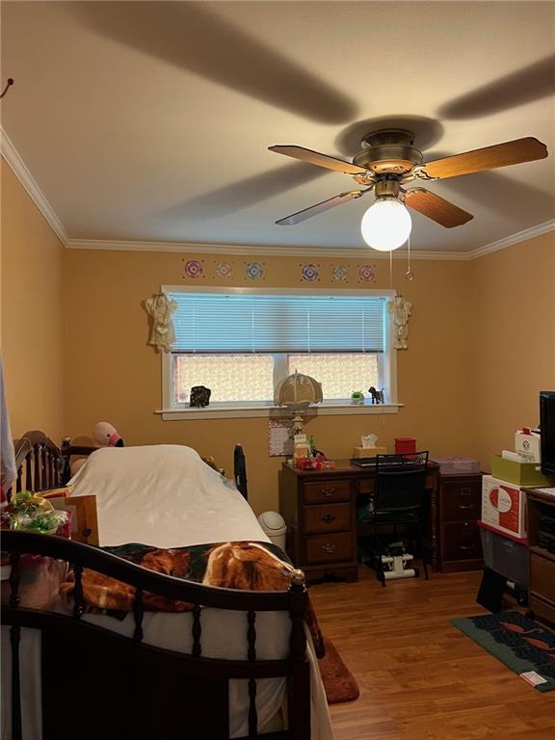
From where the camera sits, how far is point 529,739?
7.32 ft

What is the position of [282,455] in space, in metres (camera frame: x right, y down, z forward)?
(0.04, 0.70, 4.53)

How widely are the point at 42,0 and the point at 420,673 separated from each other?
10.2ft

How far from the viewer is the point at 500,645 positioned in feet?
9.83

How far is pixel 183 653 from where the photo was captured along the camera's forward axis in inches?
62.9

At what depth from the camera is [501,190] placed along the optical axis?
3.07 meters

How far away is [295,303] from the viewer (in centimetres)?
462

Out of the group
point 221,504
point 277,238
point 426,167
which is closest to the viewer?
point 426,167

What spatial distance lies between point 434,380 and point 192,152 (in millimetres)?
3114

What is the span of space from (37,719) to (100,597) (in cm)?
36

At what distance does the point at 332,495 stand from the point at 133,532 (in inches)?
74.4

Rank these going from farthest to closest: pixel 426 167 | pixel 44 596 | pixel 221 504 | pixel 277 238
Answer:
pixel 277 238 > pixel 221 504 > pixel 426 167 > pixel 44 596

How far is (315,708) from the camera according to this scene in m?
1.69

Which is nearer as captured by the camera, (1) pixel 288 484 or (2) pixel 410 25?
(2) pixel 410 25

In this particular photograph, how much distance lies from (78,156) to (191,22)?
1.19 meters

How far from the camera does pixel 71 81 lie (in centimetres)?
187

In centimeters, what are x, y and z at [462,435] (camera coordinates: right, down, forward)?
(163, 57, 487)

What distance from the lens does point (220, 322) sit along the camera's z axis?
14.7 feet

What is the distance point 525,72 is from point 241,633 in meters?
2.04

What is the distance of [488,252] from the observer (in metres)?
4.61

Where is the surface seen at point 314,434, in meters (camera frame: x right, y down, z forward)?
(0.31, 0.53, 4.58)

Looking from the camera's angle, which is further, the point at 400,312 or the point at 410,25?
the point at 400,312

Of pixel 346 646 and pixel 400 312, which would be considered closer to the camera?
pixel 346 646
